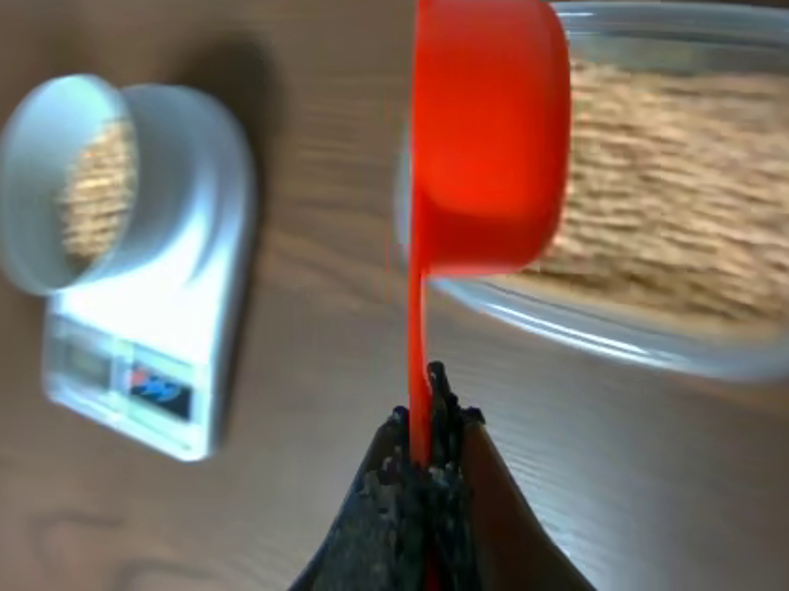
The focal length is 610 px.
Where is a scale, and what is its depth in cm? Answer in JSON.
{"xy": [140, 316], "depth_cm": 38.1}
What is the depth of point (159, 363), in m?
0.375
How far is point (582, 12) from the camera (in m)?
0.224
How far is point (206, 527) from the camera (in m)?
0.375
